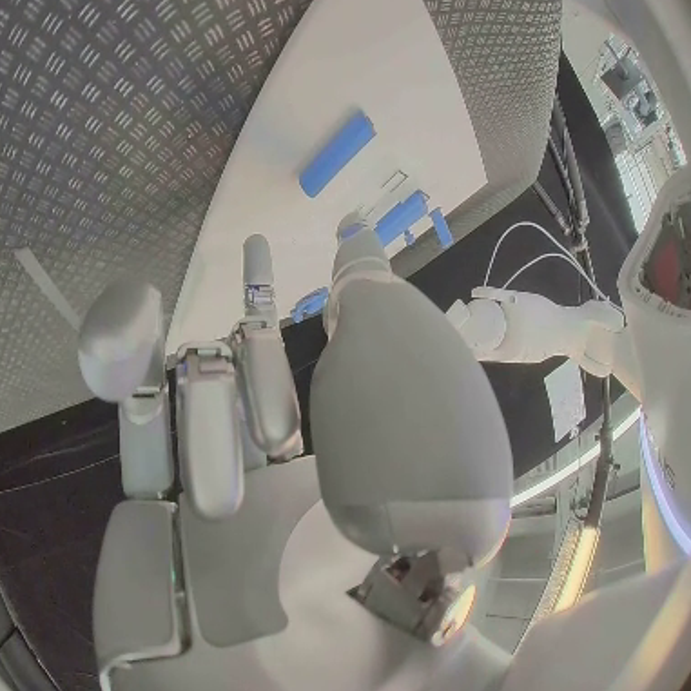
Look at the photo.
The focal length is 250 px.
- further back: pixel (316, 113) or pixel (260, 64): Pixel (316, 113).
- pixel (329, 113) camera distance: 10.8 cm.
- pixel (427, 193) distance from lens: 25.5 cm.
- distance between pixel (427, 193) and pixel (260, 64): 22.9 cm.
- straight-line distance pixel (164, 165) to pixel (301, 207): 10.4 cm.
